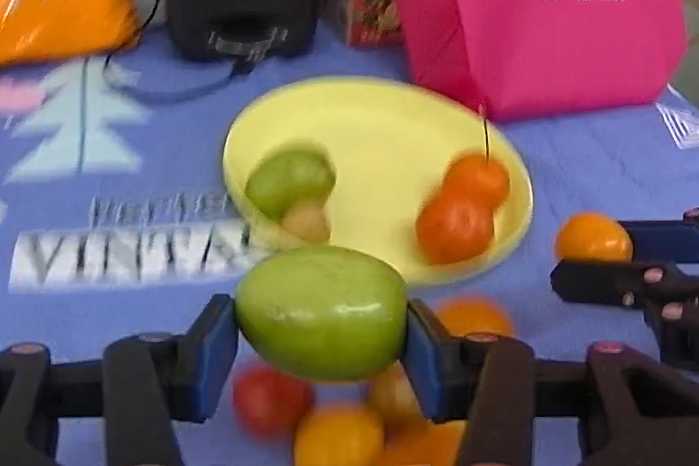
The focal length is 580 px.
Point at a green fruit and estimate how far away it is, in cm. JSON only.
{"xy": [321, 314], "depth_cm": 13.1}
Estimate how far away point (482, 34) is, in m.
0.39
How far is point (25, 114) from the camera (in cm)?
38.2
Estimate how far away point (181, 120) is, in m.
0.39
